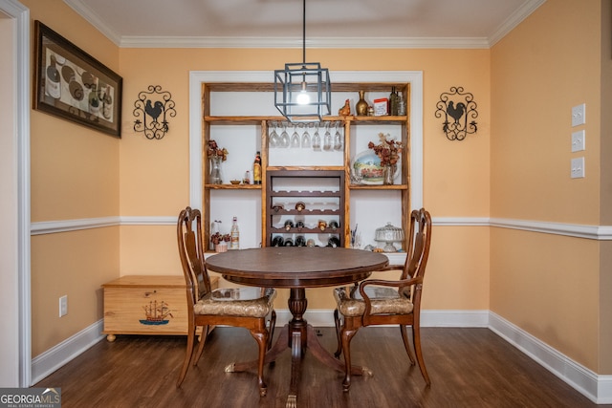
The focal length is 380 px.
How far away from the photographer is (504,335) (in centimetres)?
301

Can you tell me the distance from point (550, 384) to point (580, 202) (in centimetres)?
109

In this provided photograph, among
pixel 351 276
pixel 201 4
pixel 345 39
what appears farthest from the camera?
pixel 345 39

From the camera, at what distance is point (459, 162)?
3289mm

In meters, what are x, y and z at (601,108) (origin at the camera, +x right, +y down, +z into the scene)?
(1.61, -0.52, 2.06)

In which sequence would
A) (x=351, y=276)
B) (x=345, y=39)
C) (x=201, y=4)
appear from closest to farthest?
(x=351, y=276)
(x=201, y=4)
(x=345, y=39)

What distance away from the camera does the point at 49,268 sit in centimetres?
241

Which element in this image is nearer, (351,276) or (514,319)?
(351,276)

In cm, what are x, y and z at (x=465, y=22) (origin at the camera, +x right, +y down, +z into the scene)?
(126, -144, 299)

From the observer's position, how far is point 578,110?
221cm

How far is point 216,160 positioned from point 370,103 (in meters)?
1.51

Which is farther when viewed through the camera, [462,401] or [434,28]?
[434,28]

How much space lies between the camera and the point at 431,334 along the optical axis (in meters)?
3.10

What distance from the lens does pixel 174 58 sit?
3.31 m

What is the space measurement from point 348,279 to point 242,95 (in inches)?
87.3

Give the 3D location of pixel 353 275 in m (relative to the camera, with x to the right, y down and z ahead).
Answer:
(0.26, 0.39, 2.04)

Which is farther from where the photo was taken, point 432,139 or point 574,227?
point 432,139

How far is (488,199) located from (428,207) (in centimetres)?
53

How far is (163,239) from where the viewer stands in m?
3.32

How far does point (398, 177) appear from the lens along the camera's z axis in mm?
3518

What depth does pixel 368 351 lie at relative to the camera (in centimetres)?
274

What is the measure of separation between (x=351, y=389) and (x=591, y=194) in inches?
68.5

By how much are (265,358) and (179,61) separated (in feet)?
8.42
